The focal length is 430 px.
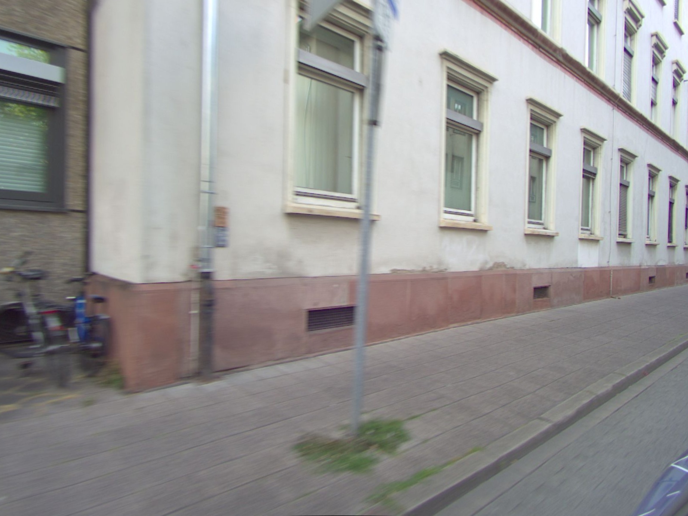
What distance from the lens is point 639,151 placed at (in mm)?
13549

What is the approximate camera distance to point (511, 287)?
8.42 metres

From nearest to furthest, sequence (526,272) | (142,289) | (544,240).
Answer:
(142,289) → (526,272) → (544,240)

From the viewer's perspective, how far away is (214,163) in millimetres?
4319

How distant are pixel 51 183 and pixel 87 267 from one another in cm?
110

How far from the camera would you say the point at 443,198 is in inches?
274

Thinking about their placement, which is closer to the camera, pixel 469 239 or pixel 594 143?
pixel 469 239

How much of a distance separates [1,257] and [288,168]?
353 cm

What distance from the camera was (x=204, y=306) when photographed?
13.9 feet

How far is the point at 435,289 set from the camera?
6.81 m

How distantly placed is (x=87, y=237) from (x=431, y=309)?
499 centimetres

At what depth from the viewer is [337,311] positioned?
5610 millimetres

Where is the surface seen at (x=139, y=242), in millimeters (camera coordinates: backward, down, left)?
(-3976, -138, 1912)

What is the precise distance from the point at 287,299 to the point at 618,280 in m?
11.7

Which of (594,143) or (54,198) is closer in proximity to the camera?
(54,198)

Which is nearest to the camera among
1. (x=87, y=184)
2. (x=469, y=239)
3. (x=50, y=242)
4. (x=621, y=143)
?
(x=50, y=242)

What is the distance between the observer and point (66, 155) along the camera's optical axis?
520cm

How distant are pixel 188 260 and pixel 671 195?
1933 centimetres

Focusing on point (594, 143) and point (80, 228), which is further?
point (594, 143)

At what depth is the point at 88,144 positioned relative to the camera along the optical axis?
552 centimetres

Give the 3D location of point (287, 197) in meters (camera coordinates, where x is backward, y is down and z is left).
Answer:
(-4.99, -0.69, 0.66)

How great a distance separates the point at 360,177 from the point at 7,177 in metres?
4.29

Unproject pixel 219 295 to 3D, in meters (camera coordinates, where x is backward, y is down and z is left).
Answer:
(-4.35, 0.37, 1.27)
